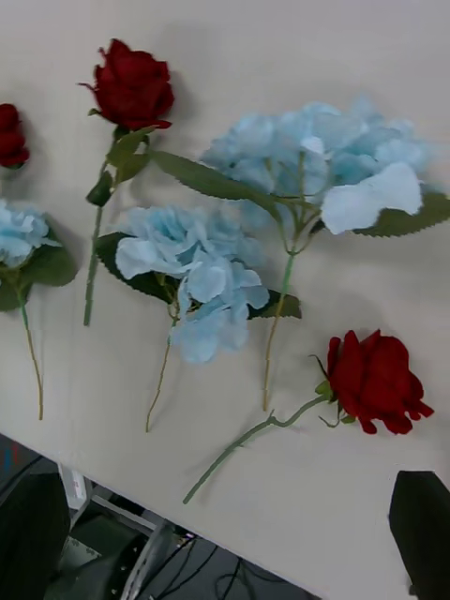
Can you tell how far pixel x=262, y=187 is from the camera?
0.26 meters
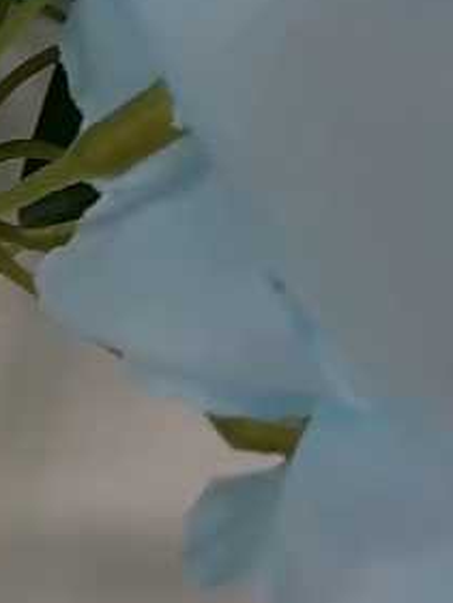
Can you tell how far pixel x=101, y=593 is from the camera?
0.18 meters
